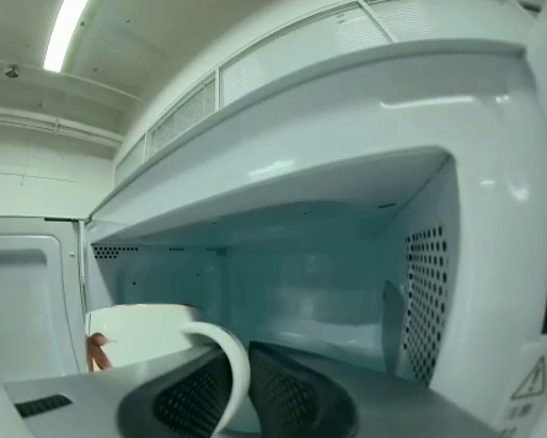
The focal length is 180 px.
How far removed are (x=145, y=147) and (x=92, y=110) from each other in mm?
1555

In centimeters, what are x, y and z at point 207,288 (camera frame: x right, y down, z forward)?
(-12.8, 13.5, 32.8)

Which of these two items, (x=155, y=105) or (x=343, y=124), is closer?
(x=343, y=124)

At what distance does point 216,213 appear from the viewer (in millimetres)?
92

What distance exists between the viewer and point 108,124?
2.044 metres

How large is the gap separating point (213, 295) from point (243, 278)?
0.074 m

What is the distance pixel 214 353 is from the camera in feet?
0.242

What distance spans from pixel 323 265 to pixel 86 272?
13.44 inches

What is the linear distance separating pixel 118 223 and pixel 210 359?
0.390 feet

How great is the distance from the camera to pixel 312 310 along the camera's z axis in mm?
300

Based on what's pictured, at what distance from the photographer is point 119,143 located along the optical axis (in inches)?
83.83

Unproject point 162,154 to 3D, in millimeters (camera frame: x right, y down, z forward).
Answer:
(-55, -35, 85)

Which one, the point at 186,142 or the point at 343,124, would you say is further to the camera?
the point at 186,142

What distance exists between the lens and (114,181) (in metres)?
2.137

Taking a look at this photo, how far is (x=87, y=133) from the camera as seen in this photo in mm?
1689

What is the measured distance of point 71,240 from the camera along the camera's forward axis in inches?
5.31

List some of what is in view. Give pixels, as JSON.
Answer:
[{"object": "perforated oven wall", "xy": [425, 298]}]

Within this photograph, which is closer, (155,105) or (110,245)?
(110,245)
